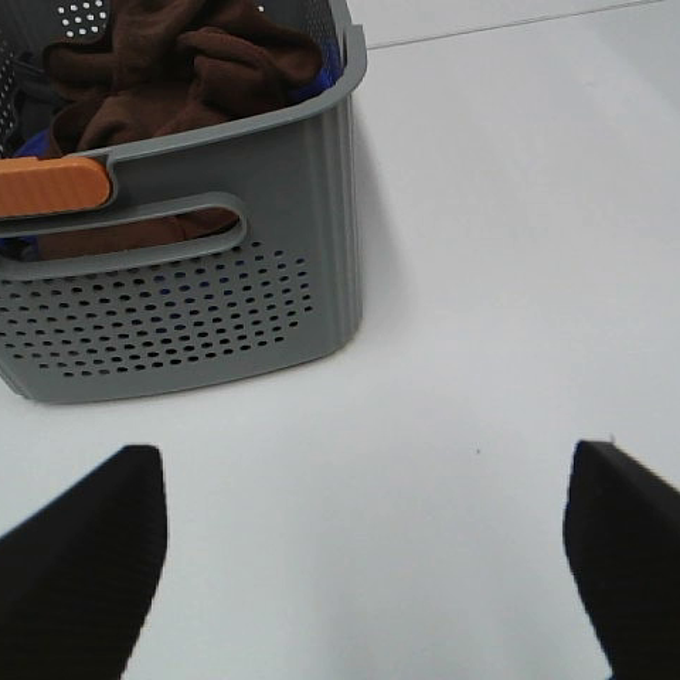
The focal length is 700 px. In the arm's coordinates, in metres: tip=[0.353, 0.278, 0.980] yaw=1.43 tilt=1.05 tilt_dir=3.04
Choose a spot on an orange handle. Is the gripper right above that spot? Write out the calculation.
Orange handle: pixel (6, 187)
Spot straight below the gripper: below the picture
Offset right in the picture ~ -0.147 m
Offset up in the picture ~ 0.166 m
Picture right, in the arm's axes = (cos(yaw), sin(yaw)) = (cos(1.43), sin(1.43)) = (0.140, 0.990)
Picture up, in the arm's axes = (-sin(yaw), cos(yaw)) = (-0.990, 0.140)
Move = offset right * picture right + offset up * picture up = -0.147 * (0.140, 0.990) + 0.166 * (-0.990, 0.140) = (-0.185, -0.122) m
Goal = tip + move = (0.353, 0.278) + (-0.185, -0.122) = (0.168, 0.156) m
Distance to move = sqrt((-0.185)**2 + (-0.122)**2) = 0.222 m
Lined up (within 0.02 m)? 0.222 >= 0.02, so no
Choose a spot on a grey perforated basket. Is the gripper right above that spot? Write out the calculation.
Grey perforated basket: pixel (169, 310)
Spot straight below the gripper: below the picture
Offset right in the picture ~ -0.111 m
Offset up in the picture ~ 0.181 m
Picture right, in the arm's axes = (cos(yaw), sin(yaw)) = (cos(1.43), sin(1.43)) = (0.140, 0.990)
Picture up, in the arm's axes = (-sin(yaw), cos(yaw)) = (-0.990, 0.140)
Move = offset right * picture right + offset up * picture up = -0.111 * (0.140, 0.990) + 0.181 * (-0.990, 0.140) = (-0.195, -0.085) m
Goal = tip + move = (0.353, 0.278) + (-0.195, -0.085) = (0.158, 0.193) m
Distance to move = sqrt((-0.195)**2 + (-0.085)**2) = 0.213 m
Lined up (within 0.02 m)? 0.213 >= 0.02, so no
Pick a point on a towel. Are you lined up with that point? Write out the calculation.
Towel: pixel (184, 78)
Spot straight below the gripper: below the picture
Offset right in the picture ~ -0.122 m
Offset up in the picture ~ 0.351 m
Picture right, in the arm's axes = (cos(yaw), sin(yaw)) = (cos(1.43), sin(1.43)) = (0.140, 0.990)
Picture up, in the arm's axes = (-sin(yaw), cos(yaw)) = (-0.990, 0.140)
Move = offset right * picture right + offset up * picture up = -0.122 * (0.140, 0.990) + 0.351 * (-0.990, 0.140) = (-0.365, -0.072) m
Goal = tip + move = (0.353, 0.278) + (-0.365, -0.072) = (-0.012, 0.206) m
Distance to move = sqrt((-0.365)**2 + (-0.072)**2) = 0.372 m
Lined up (within 0.02 m)? 0.372 >= 0.02, so no
